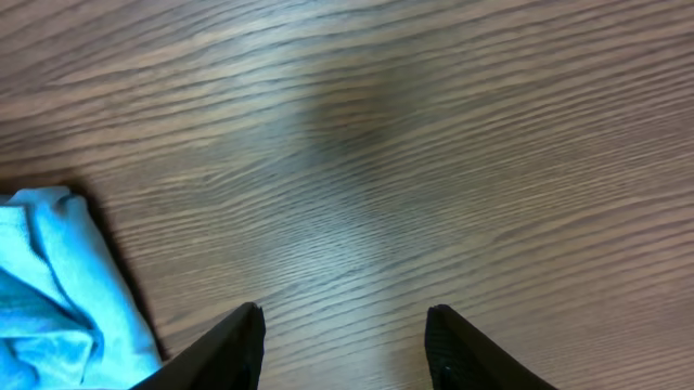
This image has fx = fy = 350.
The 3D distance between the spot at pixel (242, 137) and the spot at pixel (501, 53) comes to 151mm.
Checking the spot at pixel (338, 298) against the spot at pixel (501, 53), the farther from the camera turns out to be the spot at pixel (338, 298).
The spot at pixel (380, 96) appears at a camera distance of 197mm.
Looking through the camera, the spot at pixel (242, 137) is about 203mm away.
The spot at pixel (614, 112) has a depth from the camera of 205mm.
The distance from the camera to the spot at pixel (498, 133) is 207mm.
